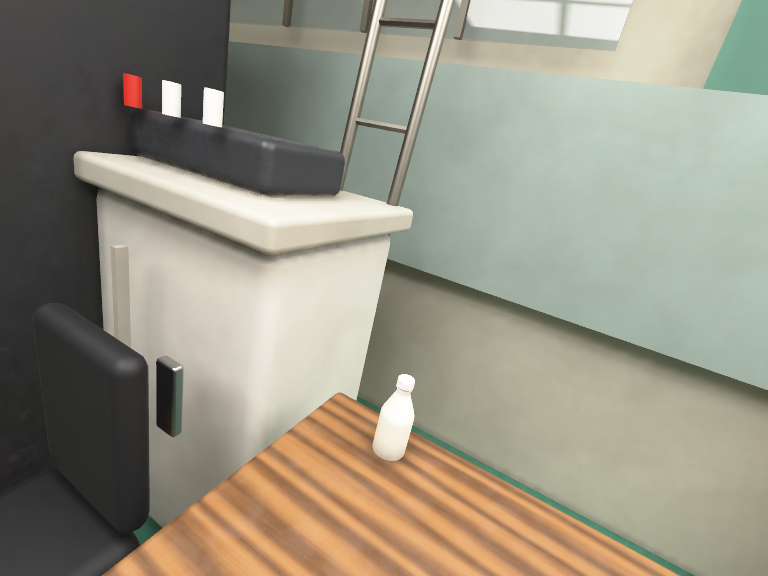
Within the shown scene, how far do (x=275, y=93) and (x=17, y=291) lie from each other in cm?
152.6

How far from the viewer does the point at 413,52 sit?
174.8 cm

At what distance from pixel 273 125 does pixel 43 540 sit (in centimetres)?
194.7

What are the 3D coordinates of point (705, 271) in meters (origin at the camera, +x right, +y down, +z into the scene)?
(1.138, -0.058, 1.314)

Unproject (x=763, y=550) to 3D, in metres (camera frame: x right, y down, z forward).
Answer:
(1.538, 1.064, 1.505)

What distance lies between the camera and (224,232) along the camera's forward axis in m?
0.793

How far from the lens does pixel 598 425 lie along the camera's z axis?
1704mm

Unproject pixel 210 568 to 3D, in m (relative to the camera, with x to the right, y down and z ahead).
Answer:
(-0.242, 0.390, 0.517)

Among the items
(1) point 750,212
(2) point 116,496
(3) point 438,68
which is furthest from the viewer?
(3) point 438,68

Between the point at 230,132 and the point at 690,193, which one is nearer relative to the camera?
the point at 230,132

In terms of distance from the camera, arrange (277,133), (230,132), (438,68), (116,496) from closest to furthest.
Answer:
(116,496)
(230,132)
(438,68)
(277,133)

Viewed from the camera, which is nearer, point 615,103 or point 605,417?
point 615,103

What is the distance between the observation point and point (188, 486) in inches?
46.70

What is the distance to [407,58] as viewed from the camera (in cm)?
176.7

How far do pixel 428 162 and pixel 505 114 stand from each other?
0.371 meters

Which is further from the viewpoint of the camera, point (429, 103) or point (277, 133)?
point (277, 133)

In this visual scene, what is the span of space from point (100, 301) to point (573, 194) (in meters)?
1.726

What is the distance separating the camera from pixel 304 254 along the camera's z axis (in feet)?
2.967

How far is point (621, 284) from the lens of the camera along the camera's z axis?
4.734ft

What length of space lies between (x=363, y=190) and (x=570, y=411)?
4.806 ft

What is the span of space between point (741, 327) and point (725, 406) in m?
0.381

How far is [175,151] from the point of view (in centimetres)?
103.5

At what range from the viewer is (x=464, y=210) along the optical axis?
5.476 ft
